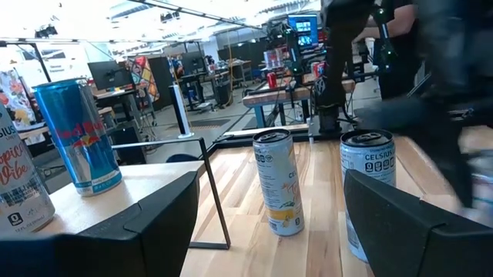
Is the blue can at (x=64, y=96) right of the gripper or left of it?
left

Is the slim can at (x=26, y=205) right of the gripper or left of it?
left

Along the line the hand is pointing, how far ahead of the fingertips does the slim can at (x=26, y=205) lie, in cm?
10.4

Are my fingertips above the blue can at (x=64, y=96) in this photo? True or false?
False

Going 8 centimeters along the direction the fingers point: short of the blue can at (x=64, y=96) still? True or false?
True

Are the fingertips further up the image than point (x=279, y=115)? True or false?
False

